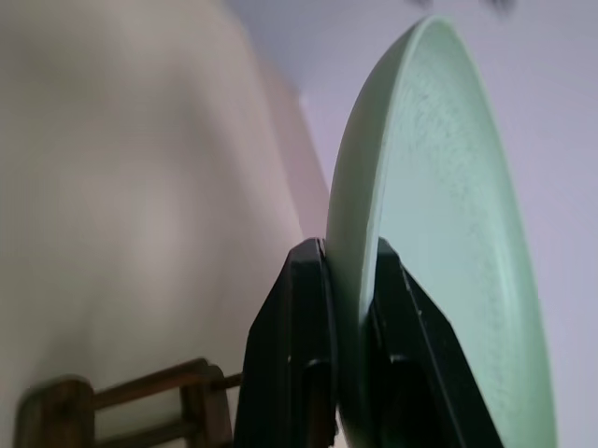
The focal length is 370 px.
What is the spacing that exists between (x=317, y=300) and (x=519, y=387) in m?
0.196

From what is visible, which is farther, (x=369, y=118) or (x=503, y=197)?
(x=503, y=197)

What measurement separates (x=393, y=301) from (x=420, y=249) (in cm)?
9.7

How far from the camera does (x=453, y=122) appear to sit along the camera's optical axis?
17.2 cm

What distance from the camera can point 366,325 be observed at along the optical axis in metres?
0.066

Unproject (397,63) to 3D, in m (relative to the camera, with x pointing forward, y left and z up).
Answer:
(0.083, -0.023, 0.036)

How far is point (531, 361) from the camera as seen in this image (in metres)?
0.211

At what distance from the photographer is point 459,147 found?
0.180 meters

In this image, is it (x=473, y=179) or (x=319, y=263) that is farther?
(x=473, y=179)

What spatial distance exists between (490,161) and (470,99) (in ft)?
0.145

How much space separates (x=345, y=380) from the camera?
2.60 inches

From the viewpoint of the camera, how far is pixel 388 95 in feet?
0.251

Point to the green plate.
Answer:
[431,234]

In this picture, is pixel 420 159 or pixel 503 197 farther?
pixel 503 197

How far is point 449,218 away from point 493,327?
7.1cm

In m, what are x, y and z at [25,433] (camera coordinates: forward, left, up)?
(0.155, 0.114, -0.089)

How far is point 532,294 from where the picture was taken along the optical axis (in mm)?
224

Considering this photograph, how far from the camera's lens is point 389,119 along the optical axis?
0.236ft
